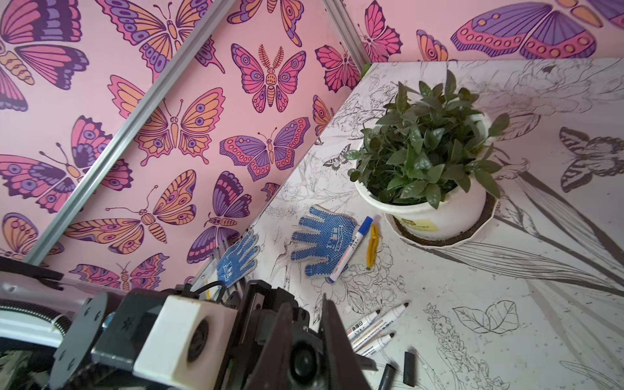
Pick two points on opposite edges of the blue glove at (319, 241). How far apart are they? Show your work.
True size ~ 13.4 cm
Opposite edges: (305, 271), (333, 213)
Size in pixels = sqrt((333 - 305)**2 + (271 - 213)**2) = 64 px
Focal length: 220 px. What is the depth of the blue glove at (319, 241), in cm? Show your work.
Depth = focal length * true size / size in pixels = 220 * 13.4 / 64 = 46.1 cm
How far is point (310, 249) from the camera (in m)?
0.495
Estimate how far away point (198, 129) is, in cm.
59.4
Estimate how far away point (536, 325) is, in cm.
24.6
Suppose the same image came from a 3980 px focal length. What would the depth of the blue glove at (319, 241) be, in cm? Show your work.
Depth = focal length * true size / size in pixels = 3980 * 13.4 / 64 = 833.3 cm
